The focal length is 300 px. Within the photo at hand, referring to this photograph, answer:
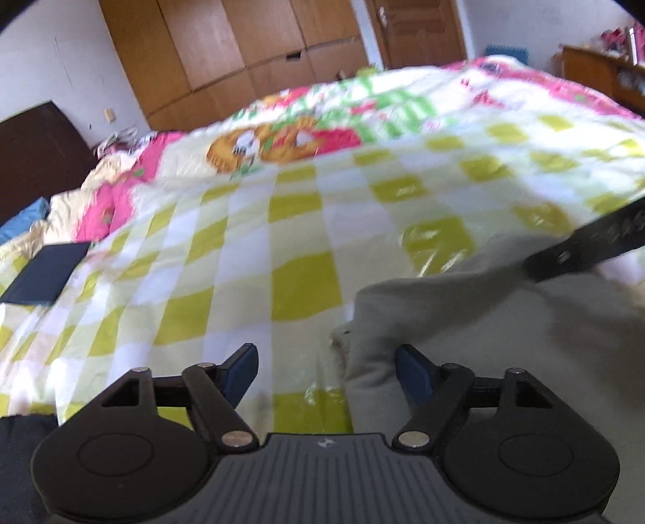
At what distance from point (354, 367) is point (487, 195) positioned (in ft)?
0.702

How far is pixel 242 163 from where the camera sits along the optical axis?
0.545 m

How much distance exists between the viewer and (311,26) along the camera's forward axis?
57.00 inches

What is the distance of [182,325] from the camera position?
0.744 feet

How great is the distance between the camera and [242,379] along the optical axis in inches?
4.60

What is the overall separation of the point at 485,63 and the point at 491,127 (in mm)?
846

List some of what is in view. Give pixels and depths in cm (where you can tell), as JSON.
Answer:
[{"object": "grey folded pants", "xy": [464, 343], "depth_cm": 14.5}, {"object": "yellow-checked bedspread", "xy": [298, 278], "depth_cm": 22.8}, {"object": "wooden dresser", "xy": [596, 77]}, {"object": "dark headboard", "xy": [36, 153]}]

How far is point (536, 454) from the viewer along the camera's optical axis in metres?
0.045

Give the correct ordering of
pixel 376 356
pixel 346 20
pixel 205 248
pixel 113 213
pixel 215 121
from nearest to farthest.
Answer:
pixel 376 356 < pixel 205 248 < pixel 113 213 < pixel 346 20 < pixel 215 121

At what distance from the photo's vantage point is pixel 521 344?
0.136 meters

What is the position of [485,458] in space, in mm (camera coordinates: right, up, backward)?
(34, -38, -49)

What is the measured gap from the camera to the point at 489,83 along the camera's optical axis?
544 mm

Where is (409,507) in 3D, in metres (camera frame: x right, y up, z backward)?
(0.015, -0.040, -0.040)

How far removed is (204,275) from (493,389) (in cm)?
25.5

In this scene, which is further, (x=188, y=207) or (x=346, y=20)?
(x=346, y=20)

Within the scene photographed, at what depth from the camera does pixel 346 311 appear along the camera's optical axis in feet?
0.640

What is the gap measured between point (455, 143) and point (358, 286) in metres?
0.287

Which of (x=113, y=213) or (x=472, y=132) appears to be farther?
(x=113, y=213)
